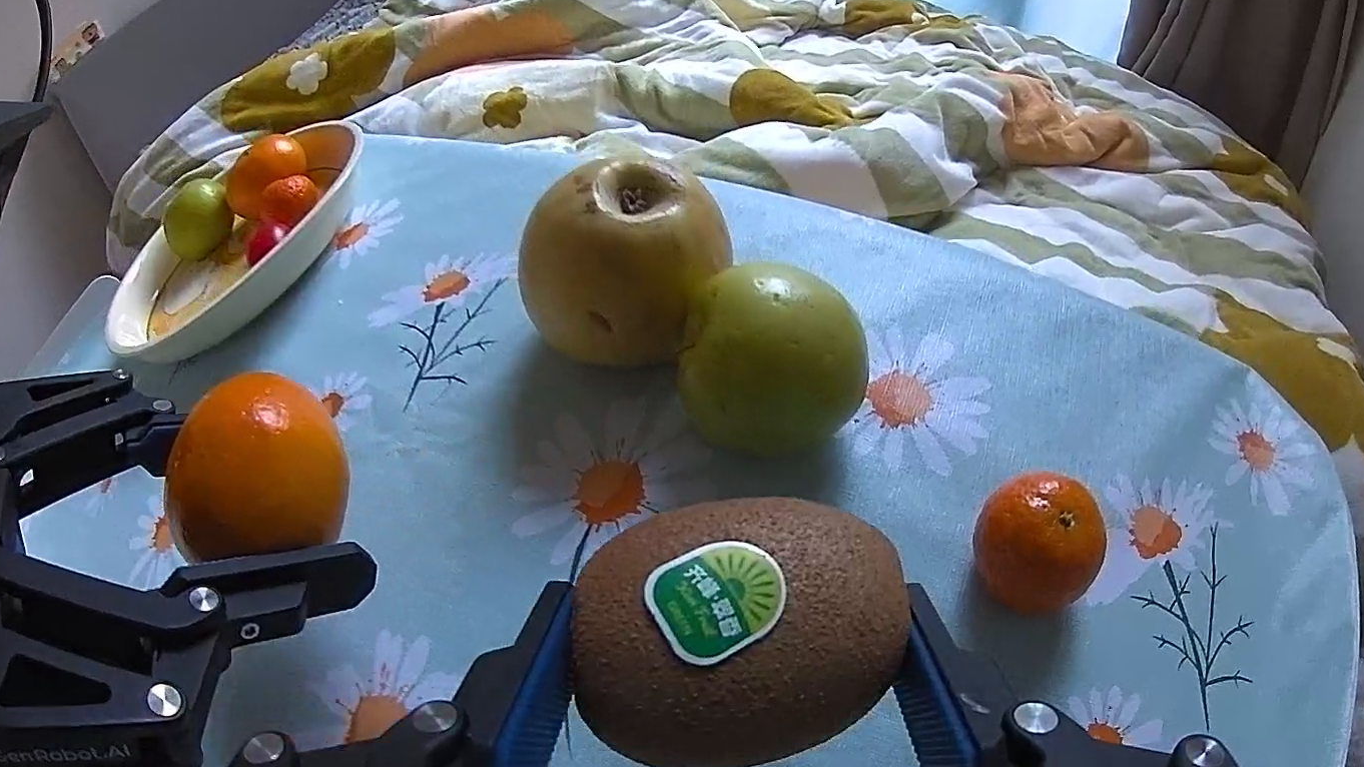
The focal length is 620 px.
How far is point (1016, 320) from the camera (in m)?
0.21
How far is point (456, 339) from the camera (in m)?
0.22
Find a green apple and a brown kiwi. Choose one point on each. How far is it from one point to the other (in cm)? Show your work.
Green apple: pixel (775, 347), depth ~ 15.2 cm
Brown kiwi: pixel (775, 700), depth ~ 8.7 cm
Offset across the image ~ 6.3 cm
Depth offset = 15.2 - 8.7 = 6.5 cm
Straight-line distance = sqrt(offset across the image**2 + depth offset**2) = sqrt(6.3**2 + 6.5**2) = 9.1 cm
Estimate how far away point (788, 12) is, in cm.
81.5
